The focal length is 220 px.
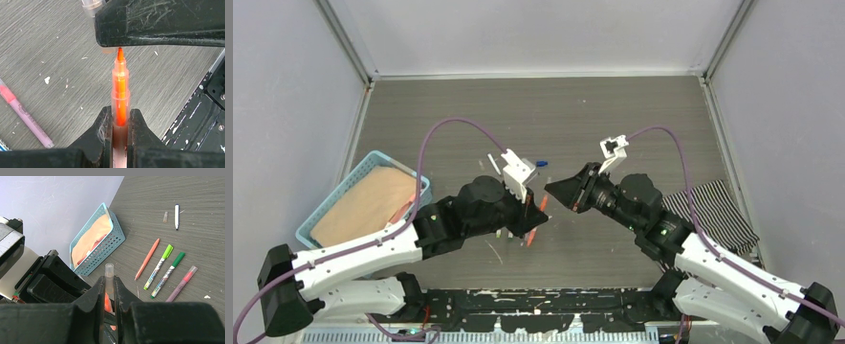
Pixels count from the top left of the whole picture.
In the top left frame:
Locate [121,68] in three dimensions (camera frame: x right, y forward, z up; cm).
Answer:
(0.4, 10.2, 0.7)

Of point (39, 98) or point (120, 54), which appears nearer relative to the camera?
point (120, 54)

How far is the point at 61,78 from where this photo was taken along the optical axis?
12.92 inches

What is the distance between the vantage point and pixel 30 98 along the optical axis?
31.0cm

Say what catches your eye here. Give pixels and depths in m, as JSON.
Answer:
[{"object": "orange pen", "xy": [120, 85], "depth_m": 0.105}]

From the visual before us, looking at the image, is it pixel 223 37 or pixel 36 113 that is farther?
pixel 36 113

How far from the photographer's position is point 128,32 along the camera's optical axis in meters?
0.089

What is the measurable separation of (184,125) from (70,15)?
0.258m

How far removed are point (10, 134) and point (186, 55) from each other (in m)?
0.311

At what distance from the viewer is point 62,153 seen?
0.035 m

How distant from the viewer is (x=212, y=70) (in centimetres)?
40.9

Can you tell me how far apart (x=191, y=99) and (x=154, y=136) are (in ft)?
1.028

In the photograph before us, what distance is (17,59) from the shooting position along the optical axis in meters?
0.316

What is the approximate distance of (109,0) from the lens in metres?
0.087

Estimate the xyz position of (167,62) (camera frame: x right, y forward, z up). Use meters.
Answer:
(0.096, 0.386, 0.038)

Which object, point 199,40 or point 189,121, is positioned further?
point 189,121

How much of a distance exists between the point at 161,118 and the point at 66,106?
0.152m

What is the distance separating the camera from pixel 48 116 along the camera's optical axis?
1.022ft
